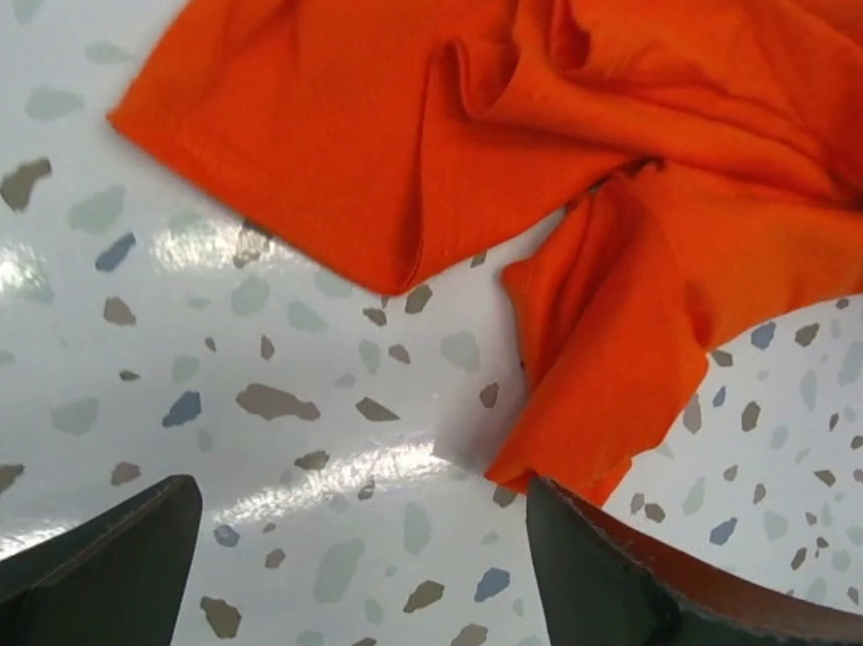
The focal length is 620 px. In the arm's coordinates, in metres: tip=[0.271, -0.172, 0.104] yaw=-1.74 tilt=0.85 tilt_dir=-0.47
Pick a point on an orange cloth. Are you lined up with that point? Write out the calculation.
Orange cloth: at (396, 136)
Where the gripper would land if lowered vertically: (291, 443)
Error right in the image ≈ 0.038 m
Error up in the image ≈ 0.116 m
Image right, in the arm's axes = (cos(yaw), sin(yaw)) = (cos(-1.74), sin(-1.74)) = (-0.168, -0.986)
Image up, in the arm's axes = (-sin(yaw), cos(yaw)) = (0.986, -0.168)
Move = error right × image right + error up × image up = 0.038 × (-0.168, -0.986) + 0.116 × (0.986, -0.168) = (0.108, -0.057) m
New position = tip + move = (0.271, -0.172) + (0.108, -0.057) = (0.379, -0.229) m
Length of the move = √(0.108² + (-0.057)²) = 0.122 m
Lined up (within 0.02 m)? 0.122 ≥ 0.02, so no
